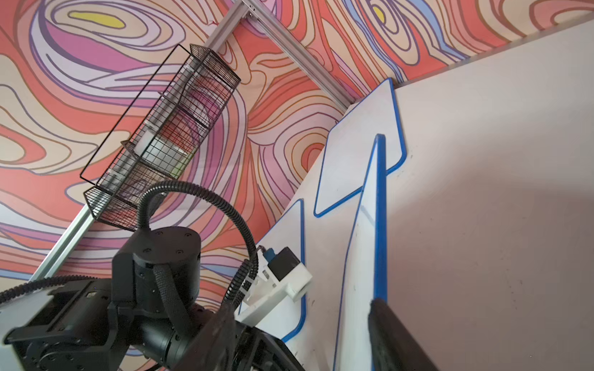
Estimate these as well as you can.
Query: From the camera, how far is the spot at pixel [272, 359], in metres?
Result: Estimated at 0.212 m.
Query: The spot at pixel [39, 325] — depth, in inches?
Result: Roughly 8.5 in.
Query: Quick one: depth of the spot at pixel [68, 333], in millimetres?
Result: Looks like 209 mm.
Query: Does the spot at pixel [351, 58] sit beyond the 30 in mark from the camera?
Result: no
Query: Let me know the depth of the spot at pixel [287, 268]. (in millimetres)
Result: Somewhere near 277 mm.
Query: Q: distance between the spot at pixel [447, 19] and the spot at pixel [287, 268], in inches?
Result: About 16.4 in apart.
